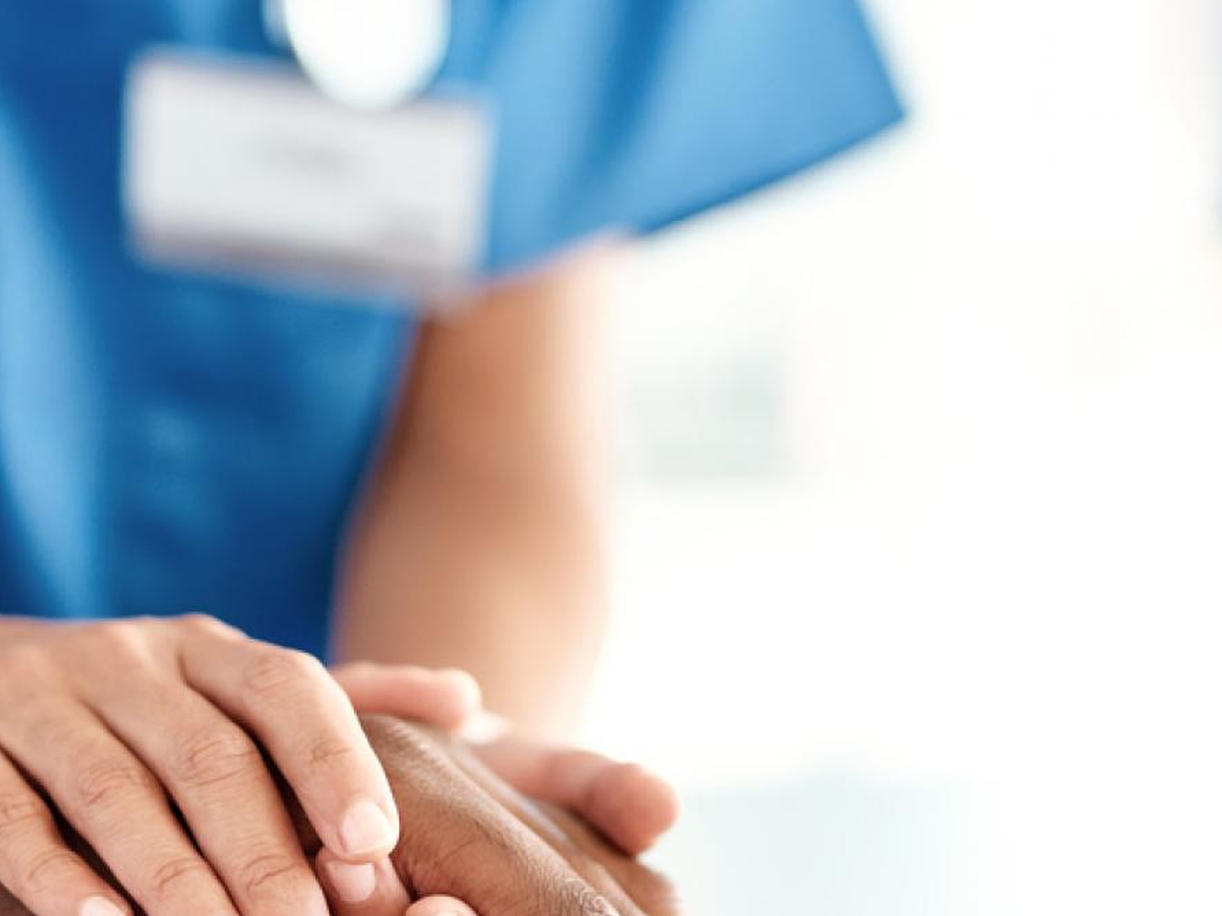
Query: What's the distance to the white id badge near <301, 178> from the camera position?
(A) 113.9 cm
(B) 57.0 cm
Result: (B) 57.0 cm
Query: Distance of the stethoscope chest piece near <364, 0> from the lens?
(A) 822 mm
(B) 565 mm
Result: (B) 565 mm
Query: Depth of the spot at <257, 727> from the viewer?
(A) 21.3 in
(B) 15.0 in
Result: (B) 15.0 in
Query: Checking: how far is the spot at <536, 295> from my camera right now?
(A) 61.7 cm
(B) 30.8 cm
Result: (A) 61.7 cm
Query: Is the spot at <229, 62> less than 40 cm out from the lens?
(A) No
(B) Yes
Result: (A) No
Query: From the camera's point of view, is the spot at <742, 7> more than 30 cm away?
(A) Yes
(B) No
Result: (A) Yes
